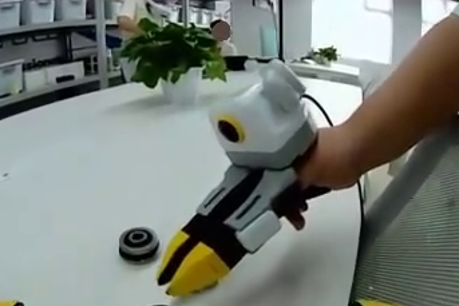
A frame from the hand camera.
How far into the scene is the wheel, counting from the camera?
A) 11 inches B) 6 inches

A

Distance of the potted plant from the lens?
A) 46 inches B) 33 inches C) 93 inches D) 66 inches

B

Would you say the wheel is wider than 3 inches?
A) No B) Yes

A

